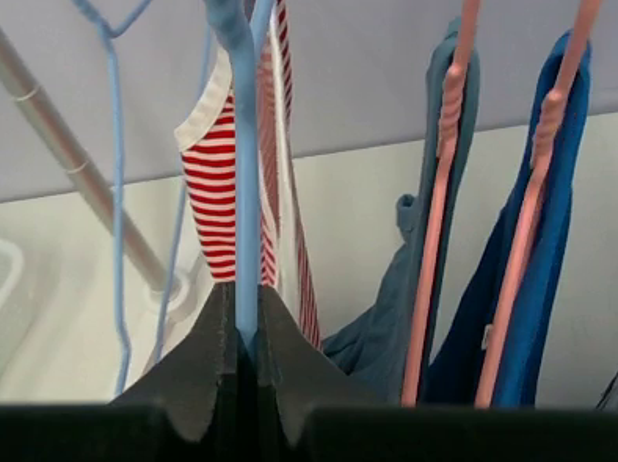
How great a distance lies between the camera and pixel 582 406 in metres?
0.562

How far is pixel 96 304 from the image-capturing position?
697 mm

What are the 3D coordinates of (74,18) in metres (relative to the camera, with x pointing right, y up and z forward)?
(-0.227, 0.206, 0.571)

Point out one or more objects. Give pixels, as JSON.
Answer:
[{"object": "light blue hanger", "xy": [242, 72]}]

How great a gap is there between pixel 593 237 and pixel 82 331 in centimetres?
55.7

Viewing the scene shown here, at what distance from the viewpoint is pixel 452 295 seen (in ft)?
2.087

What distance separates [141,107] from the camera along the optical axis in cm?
67.7

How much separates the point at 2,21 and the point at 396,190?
0.453m

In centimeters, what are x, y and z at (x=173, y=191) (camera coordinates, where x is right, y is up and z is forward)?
(-17.3, 5.0, 77.1)

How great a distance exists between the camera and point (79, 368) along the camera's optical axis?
65.5 cm

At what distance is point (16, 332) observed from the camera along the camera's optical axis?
66.4cm

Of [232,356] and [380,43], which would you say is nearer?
[232,356]

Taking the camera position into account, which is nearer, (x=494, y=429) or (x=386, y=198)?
(x=494, y=429)

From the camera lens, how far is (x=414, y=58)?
0.645 meters

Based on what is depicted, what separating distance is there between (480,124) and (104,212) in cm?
45.0

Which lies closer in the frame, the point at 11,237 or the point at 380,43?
the point at 380,43

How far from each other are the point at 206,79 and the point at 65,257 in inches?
11.47

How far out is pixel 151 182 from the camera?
2.577ft
